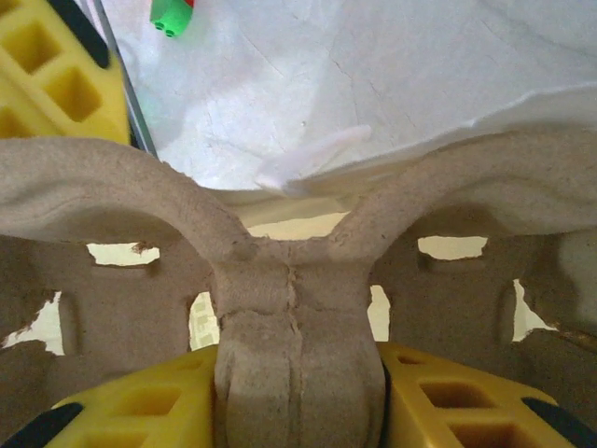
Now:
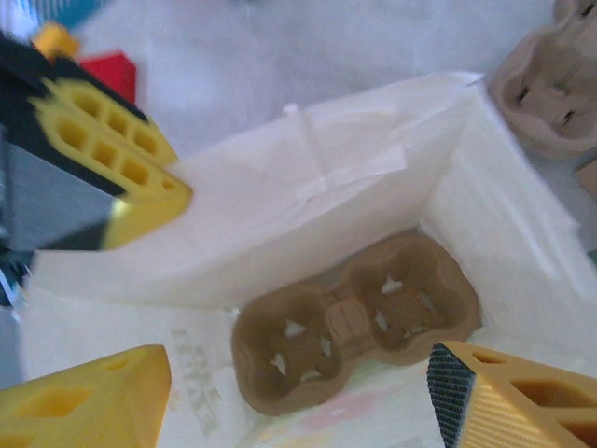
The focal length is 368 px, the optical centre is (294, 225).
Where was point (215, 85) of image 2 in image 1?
out of view
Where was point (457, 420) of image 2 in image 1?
on the gripper
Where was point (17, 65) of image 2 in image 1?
moved
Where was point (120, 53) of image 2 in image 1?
out of view
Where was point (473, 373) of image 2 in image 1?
on the gripper
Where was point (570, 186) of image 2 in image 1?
out of view
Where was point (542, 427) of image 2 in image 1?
on the gripper
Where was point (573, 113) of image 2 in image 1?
out of view
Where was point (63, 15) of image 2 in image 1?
out of view
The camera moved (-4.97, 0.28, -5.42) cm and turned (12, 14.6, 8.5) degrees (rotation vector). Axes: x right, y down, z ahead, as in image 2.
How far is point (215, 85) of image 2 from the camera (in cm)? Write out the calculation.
Same point in image 1: out of view, so can't triangulate
Estimated depth ~ 45.5 cm
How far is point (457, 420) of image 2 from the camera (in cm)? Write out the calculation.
Same point in image 1: it moves with the camera, so can't triangulate
Estimated depth ~ 7.9 cm
